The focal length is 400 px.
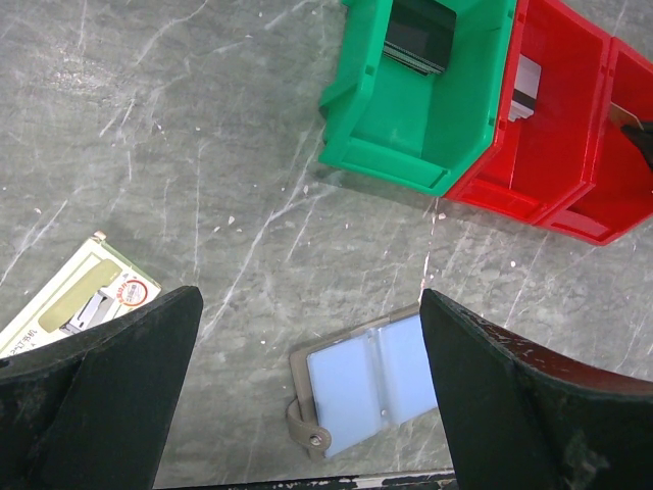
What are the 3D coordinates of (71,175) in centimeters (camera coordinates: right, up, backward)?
(-17.0, 4.9, -26.6)

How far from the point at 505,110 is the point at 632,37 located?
0.346 meters

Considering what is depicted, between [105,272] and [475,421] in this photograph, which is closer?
[475,421]

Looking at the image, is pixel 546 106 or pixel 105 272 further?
pixel 546 106

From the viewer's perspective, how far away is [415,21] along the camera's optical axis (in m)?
0.343

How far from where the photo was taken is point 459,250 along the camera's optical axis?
1.328 ft

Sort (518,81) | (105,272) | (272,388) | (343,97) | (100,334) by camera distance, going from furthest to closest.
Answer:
1. (518,81)
2. (272,388)
3. (343,97)
4. (105,272)
5. (100,334)

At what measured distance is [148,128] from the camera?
11.15 inches

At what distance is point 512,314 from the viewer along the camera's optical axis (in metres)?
0.441

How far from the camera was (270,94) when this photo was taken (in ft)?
1.043

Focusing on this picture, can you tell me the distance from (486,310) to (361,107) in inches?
10.45

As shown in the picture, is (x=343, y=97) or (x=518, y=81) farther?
(x=518, y=81)

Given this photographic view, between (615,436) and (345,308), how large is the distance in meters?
0.301

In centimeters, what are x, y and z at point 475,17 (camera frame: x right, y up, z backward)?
(12.9, 19.7, -34.0)

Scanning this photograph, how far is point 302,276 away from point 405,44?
0.218m

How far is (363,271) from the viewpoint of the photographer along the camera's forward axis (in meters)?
0.361

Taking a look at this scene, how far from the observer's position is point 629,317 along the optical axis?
0.531 m

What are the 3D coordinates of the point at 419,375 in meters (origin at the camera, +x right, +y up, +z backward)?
(0.089, -0.121, -0.378)

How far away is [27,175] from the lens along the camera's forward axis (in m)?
0.256

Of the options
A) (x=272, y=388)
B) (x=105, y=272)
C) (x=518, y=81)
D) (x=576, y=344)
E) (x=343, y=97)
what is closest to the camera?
(x=105, y=272)

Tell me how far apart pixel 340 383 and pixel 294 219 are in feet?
0.473

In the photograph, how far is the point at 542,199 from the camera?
1.282ft

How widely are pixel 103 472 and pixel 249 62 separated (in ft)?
0.965
